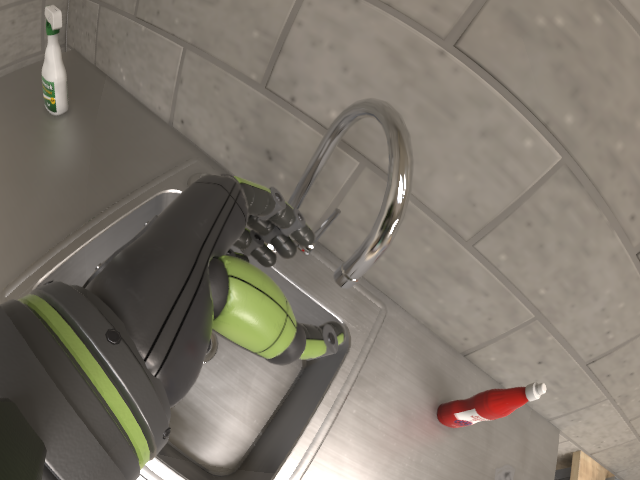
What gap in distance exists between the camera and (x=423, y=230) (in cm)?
49.3

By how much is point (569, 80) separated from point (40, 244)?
828 millimetres

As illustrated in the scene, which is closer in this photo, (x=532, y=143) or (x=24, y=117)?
(x=532, y=143)

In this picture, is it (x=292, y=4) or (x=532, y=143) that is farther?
(x=292, y=4)

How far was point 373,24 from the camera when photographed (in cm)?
33.6

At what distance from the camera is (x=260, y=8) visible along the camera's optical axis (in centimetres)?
38.4

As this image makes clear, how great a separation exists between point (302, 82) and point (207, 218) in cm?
41.6

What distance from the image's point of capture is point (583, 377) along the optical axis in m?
0.47

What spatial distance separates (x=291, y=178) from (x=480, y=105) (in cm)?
36.1

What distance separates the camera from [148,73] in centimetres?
57.3

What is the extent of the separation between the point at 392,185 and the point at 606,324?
1.861ft

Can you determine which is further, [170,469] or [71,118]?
[71,118]

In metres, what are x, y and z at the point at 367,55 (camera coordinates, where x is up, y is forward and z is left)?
(0.264, 0.368, -0.068)

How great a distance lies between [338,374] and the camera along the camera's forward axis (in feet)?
1.53

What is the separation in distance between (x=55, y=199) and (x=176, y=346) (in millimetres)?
576

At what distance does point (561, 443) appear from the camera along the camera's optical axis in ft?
2.07

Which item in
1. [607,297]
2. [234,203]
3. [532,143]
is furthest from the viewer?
[607,297]

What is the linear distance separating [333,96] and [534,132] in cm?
30.4

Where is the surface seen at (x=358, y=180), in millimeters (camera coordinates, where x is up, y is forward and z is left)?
(101, 499, -66)

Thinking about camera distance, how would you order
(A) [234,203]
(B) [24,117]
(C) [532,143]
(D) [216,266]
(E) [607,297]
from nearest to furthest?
(D) [216,266] < (A) [234,203] < (C) [532,143] < (E) [607,297] < (B) [24,117]

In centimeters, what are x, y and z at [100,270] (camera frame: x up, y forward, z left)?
(-0.9, 7.0, 6.4)

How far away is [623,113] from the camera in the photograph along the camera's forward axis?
22.4cm

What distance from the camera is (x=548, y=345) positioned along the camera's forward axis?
1.577 feet
